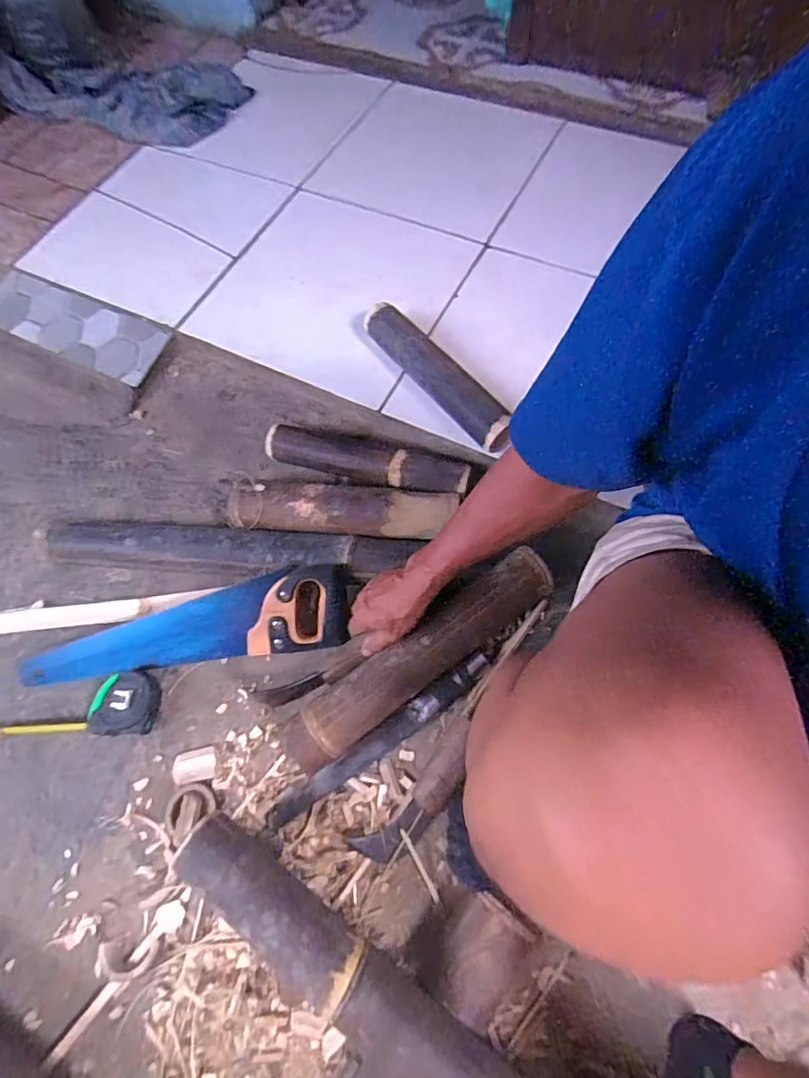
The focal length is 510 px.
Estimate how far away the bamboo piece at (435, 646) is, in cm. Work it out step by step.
Edge pixels: (288, 757), (545, 563)
Physical size across the line of sight ≈ 40.0 cm
Apparent size = sqrt((545 - 288)^2 + (757 - 563)^2) = 322 px
Distance from the camera = focal length * physical size / apparent size = 510 * 40.0 / 322 = 63.4 cm
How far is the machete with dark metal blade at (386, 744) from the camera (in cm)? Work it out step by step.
Edge pixels: (265, 825), (489, 662)
Physical size across the line of sight ≈ 34.6 cm
Apparent size = sqrt((489 - 265)^2 + (825 - 662)^2) = 277 px
Distance from the camera = focal length * physical size / apparent size = 510 * 34.6 / 277 = 63.7 cm
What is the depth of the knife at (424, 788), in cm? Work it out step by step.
Edge pixels: (468, 708), (351, 849)
Physical size across the line of sight ≈ 21.8 cm
Apparent size = sqrt((468 - 351)^2 + (849 - 708)^2) = 183 px
Distance from the camera = focal length * physical size / apparent size = 510 * 21.8 / 183 = 60.8 cm
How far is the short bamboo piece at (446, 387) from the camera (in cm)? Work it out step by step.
Edge pixels: (372, 310), (508, 443)
Physical size across the line of sight ≈ 28.9 cm
Apparent size = sqrt((508 - 372)^2 + (443 - 310)^2) = 190 px
Distance from the camera = focal length * physical size / apparent size = 510 * 28.9 / 190 = 77.6 cm
